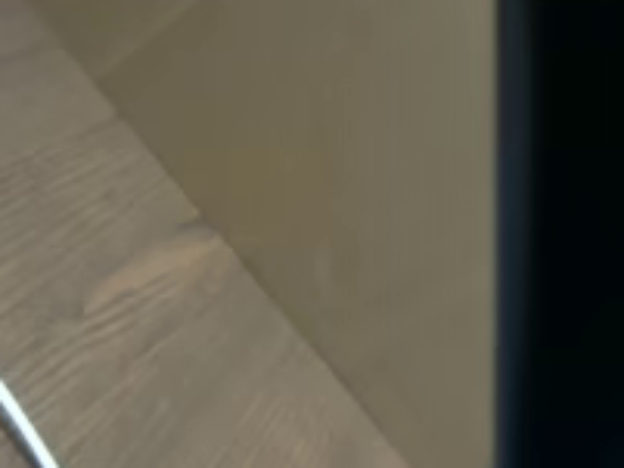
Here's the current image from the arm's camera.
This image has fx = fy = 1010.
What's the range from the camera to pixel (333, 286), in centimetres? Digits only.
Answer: 105.9
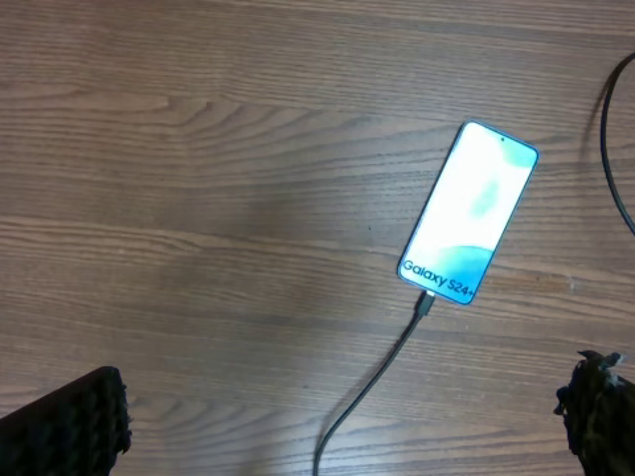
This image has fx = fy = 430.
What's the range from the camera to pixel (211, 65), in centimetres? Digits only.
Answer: 39.7
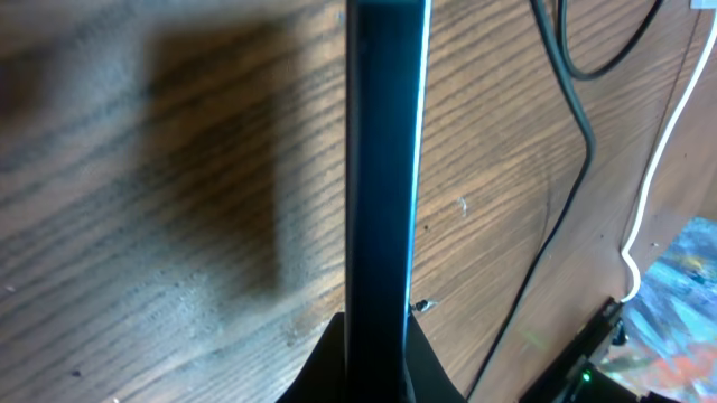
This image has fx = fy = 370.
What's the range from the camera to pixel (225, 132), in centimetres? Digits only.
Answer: 12.3
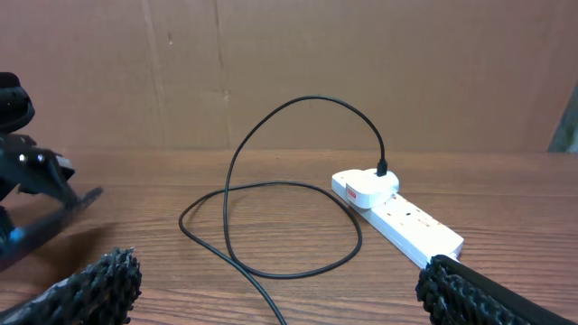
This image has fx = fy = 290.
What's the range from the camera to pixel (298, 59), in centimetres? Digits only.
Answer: 55.5
